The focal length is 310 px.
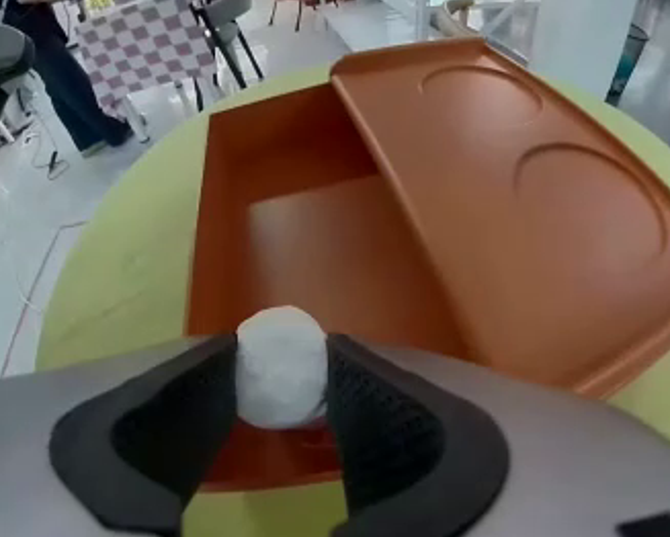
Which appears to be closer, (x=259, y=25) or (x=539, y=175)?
(x=539, y=175)

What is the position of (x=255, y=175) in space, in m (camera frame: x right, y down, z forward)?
(-0.065, -0.075, 0.241)

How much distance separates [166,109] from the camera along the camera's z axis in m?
1.714

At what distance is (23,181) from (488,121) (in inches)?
104.76

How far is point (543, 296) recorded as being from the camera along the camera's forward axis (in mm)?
103

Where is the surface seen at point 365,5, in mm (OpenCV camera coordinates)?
(390, -2337, 2194)

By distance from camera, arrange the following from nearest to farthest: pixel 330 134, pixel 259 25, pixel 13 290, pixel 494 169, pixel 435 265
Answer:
pixel 435 265, pixel 494 169, pixel 330 134, pixel 13 290, pixel 259 25

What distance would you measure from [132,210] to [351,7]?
3057 mm

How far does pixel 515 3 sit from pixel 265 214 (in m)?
1.197

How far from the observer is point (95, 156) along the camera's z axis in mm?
1511

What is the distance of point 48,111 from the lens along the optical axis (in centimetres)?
196.0

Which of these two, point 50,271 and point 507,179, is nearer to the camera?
point 507,179

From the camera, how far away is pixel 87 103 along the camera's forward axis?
1.210 m

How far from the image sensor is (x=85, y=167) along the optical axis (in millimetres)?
1470

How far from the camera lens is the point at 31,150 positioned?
5.456ft

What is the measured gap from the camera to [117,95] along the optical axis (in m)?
1.192

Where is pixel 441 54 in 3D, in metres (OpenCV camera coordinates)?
(0.090, -0.158, 0.201)

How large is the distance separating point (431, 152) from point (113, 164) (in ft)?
6.307

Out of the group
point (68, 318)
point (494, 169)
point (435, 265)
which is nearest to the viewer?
point (435, 265)

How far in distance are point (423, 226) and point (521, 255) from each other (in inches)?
1.51

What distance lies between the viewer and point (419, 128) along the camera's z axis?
0.515ft

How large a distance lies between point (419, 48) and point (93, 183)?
1867 millimetres

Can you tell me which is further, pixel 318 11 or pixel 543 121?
pixel 318 11
